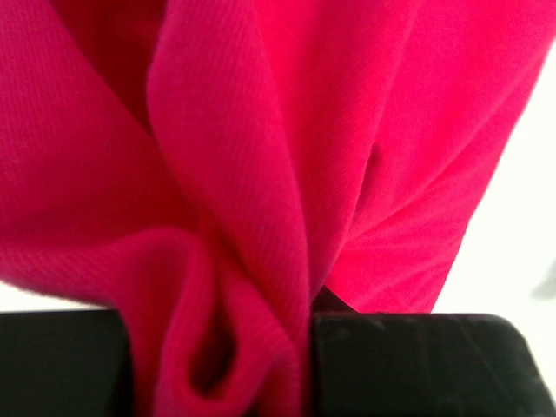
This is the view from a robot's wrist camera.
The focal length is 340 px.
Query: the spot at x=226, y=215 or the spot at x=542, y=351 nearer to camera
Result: the spot at x=226, y=215
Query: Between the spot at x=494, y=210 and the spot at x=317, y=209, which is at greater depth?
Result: the spot at x=494, y=210
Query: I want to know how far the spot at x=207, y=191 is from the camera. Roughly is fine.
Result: 76 millimeters
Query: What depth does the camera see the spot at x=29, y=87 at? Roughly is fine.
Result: 78 millimeters
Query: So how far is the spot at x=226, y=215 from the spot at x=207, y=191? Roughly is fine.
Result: 7 millimeters
